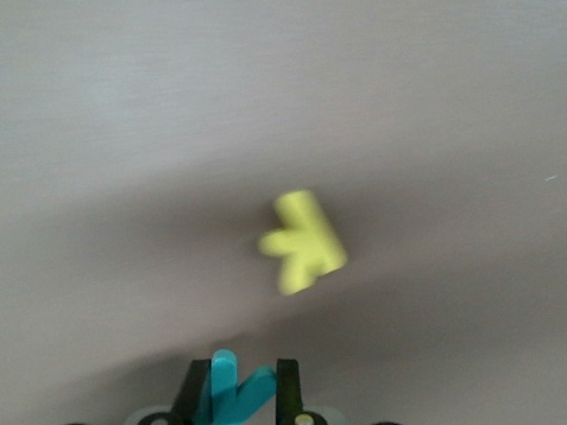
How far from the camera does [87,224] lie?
6.46 inches

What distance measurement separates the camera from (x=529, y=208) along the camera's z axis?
0.187 meters

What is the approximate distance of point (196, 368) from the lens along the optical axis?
153mm

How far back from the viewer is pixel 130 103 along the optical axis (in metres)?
0.161

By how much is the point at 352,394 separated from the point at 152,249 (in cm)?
9.9

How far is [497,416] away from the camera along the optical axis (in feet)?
0.645

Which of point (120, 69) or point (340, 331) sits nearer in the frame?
point (120, 69)

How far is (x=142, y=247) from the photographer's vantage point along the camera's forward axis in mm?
168

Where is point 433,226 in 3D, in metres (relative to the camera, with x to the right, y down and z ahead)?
(0.059, 0.005, 0.182)

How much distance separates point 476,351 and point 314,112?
11.9 cm

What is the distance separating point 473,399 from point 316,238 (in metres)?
0.101

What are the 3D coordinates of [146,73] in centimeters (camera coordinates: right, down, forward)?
(-4.8, -4.9, 16.0)

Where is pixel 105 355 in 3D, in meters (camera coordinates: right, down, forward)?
(-0.067, 0.054, 0.171)

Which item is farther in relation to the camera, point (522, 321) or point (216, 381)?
point (522, 321)

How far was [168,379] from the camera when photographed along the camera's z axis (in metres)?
0.175

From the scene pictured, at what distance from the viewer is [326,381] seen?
7.25 inches

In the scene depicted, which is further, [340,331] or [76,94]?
[340,331]

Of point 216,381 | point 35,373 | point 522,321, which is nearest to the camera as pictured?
point 216,381

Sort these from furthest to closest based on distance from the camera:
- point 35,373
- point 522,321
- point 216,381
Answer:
point 522,321, point 35,373, point 216,381

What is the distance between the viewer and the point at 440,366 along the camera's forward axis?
19.0 centimetres

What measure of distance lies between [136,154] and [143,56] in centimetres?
3.5

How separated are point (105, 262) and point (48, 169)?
39 mm
